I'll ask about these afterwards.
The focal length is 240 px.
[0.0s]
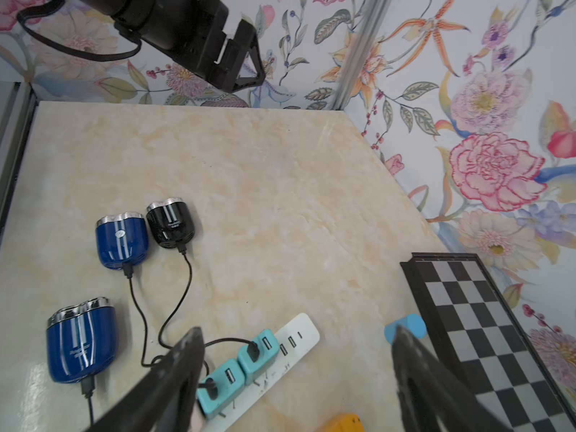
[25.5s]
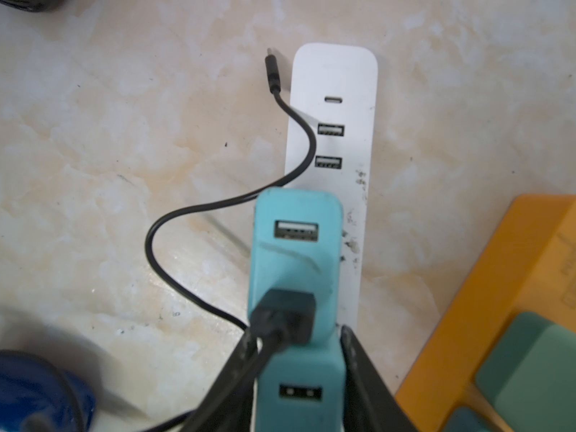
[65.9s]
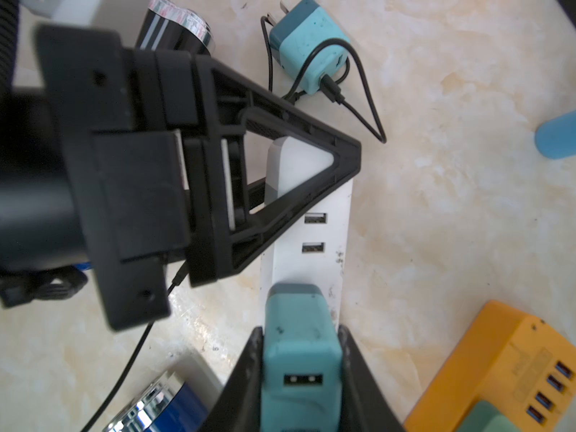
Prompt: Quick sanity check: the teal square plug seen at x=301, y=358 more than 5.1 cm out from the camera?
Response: Yes.

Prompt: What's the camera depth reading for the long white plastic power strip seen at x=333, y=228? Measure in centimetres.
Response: That's 12.1 cm.

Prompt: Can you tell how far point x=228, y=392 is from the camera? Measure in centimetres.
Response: I'd say 6.8 cm.

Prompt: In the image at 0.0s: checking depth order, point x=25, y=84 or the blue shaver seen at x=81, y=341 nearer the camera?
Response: Pretty sure it's the blue shaver seen at x=81, y=341.

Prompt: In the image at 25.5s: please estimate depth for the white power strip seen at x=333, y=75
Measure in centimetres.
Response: It's about 13.3 cm away.

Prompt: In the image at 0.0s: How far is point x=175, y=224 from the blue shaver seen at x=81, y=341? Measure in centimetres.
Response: About 15.1 cm.

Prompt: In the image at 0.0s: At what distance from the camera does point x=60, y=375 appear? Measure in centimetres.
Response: Roughly 24.5 cm.

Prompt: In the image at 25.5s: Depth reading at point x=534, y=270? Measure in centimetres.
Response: That's 10.7 cm.

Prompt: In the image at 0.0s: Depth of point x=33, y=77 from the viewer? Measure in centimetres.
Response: It's 47.9 cm away.

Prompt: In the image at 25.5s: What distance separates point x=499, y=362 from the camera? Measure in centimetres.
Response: It's about 10.3 cm away.

